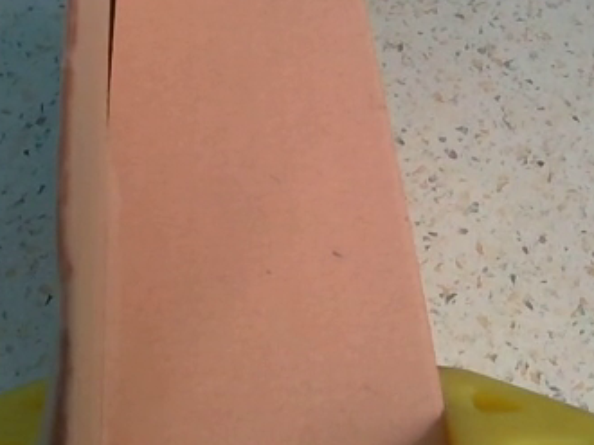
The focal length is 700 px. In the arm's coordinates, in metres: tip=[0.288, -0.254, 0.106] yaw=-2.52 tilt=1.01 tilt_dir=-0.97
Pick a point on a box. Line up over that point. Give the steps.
Box: pixel (245, 224)
Spot straight below the gripper: (270, 406)
Offset right in the picture ≈ -0.004 m
Offset up in the picture ≈ 0.018 m
Picture right, in the arm's axes = (cos(yaw), sin(yaw)) = (cos(-2.52), sin(-2.52)) = (-0.813, -0.582)
Picture up, in the arm's axes = (-sin(yaw), cos(yaw)) = (0.582, -0.813)
Move = offset right × picture right + offset up × picture up = -0.004 × (-0.813, -0.582) + 0.018 × (0.582, -0.813) = (0.014, -0.012) m
Goal = tip + move = (0.288, -0.254) + (0.014, -0.012) = (0.302, -0.266) m
Length of the move = √(0.014² + (-0.012)²) = 0.018 m
Lined up before the move (within 0.02 m)? 0.018 < 0.02, so yes
